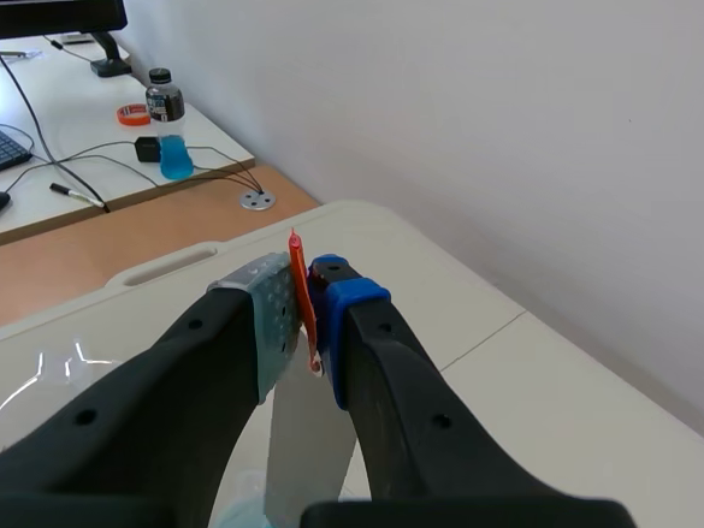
For this image, determine the depth of the orange handle at column 303, row 302. (Unit: cm) No need to be exact.

12

For this image, determine the depth of the point at column 504, row 178. (Unit: cm) No need to be exact.

62

For this image, determine the depth of the point at column 53, row 40. (Unit: cm) No need to be exact.

156

For this image, determine the depth of the point at column 236, row 480. (Unit: cm) No need to be exact.

34

